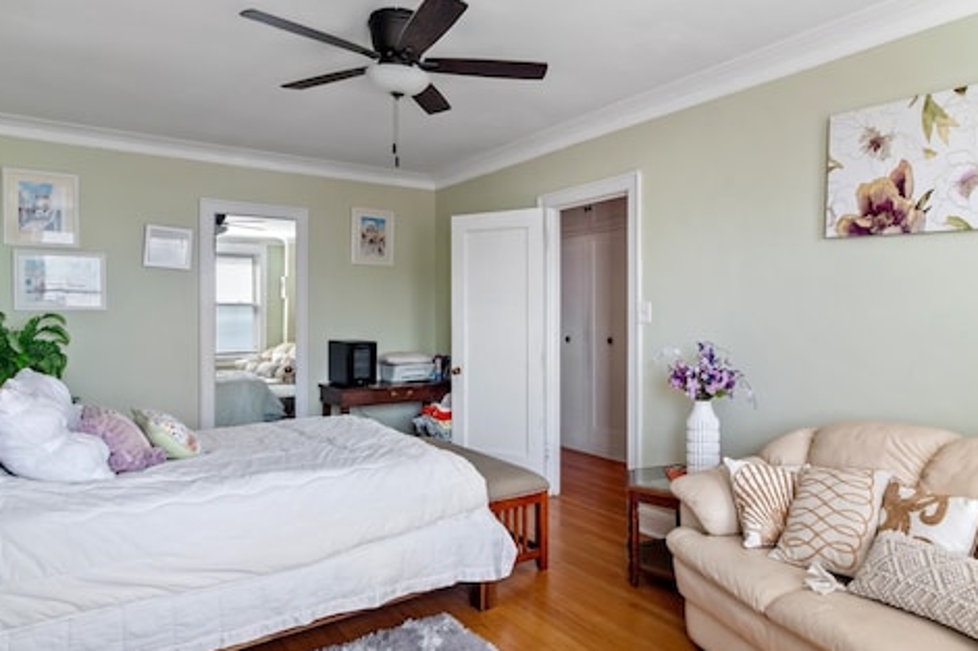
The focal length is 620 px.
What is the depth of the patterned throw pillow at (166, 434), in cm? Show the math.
Edge pixels: (135, 410), (195, 455)
Physical size ≈ 33.1 cm
Size in the image = √((195 - 135)² + (455 - 410)²) = 75 px
Depth = focal length · physical size / size in the image = 620 · 33.1 / 75 = 273.6 cm
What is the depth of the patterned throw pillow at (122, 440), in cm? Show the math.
Edge pixels: (86, 406), (145, 469)
Physical size ≈ 34.4 cm
Size in the image = √((145 - 86)² + (469 - 406)²) = 86 px
Depth = focal length · physical size / size in the image = 620 · 34.4 / 86 = 248.0 cm
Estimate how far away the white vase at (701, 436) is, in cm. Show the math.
Edge pixels: (703, 400), (703, 470)
Physical size ≈ 35.0 cm
Size in the image = 470 - 400 = 70 px
Depth = focal length · physical size / size in the image = 620 · 35.0 / 70 = 310.0 cm
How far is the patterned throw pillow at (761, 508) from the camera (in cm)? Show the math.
Edge pixels: (755, 457), (755, 549)
Physical size ≈ 35.5 cm
Size in the image = 549 - 457 = 92 px
Depth = focal length · physical size / size in the image = 620 · 35.5 / 92 = 239.2 cm
